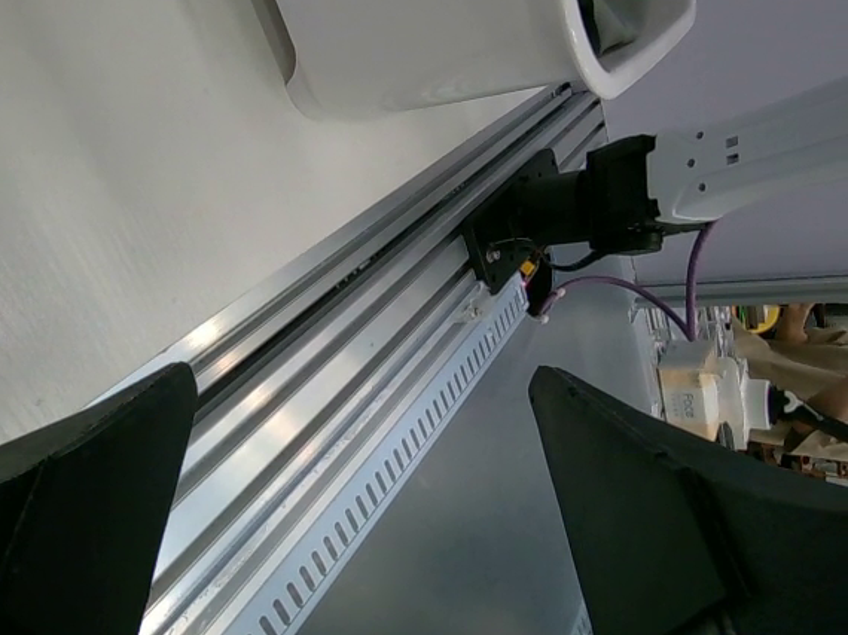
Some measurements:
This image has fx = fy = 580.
whats the distance gripper tips -> the white bin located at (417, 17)
18.2 cm

How far in the gripper's pointing direction does the rail lie beyond the fingertips?
16.5 cm

